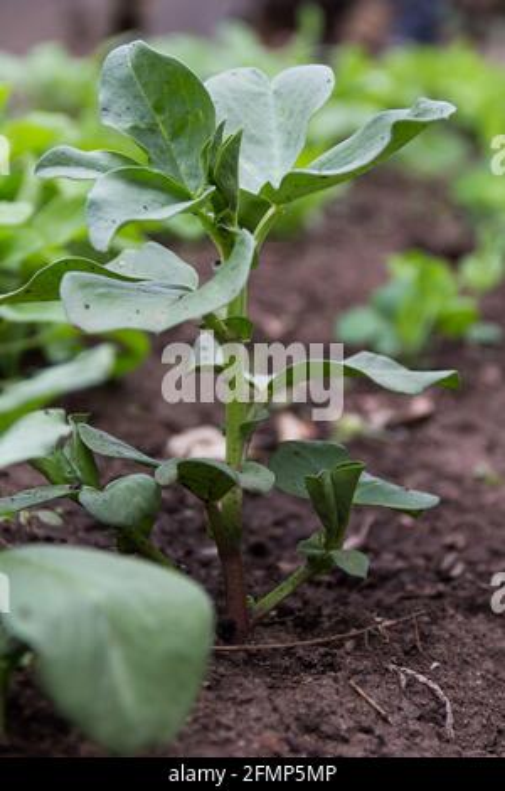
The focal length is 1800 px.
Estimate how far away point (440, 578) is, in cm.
68.9
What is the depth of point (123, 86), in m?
0.56
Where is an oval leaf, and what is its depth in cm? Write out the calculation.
Location: (361, 150)
Endpoints: (268, 199), (448, 103)
Apparent size = √((448 - 268)² + (199 - 103)²) = 204 px
Physical size ≈ 6.1 cm
Depth = focal length × physical size / apparent size = 1800 × 6.1 / 204 = 53.8 cm
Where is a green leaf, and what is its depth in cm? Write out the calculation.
Location: (154, 297)
Endpoints: (68, 313), (246, 278)
Apparent size = √((246 - 68)² + (313 - 278)²) = 181 px
Physical size ≈ 5.2 cm
Depth = focal length × physical size / apparent size = 1800 × 5.2 / 181 = 51.7 cm
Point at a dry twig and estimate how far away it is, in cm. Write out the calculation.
Location: (318, 640)
Endpoints: (216, 652), (423, 613)
Apparent size = √((423 - 216)² + (652 - 613)²) = 211 px
Physical size ≈ 6.8 cm
Depth = focal length × physical size / apparent size = 1800 × 6.8 / 211 = 58.0 cm
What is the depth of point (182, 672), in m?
0.45
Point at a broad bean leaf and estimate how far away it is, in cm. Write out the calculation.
Location: (361, 369)
Endpoints: (261, 384), (458, 376)
Apparent size = √((458 - 261)² + (384 - 376)²) = 197 px
Physical size ≈ 6.0 cm
Depth = focal length × physical size / apparent size = 1800 × 6.0 / 197 = 54.8 cm
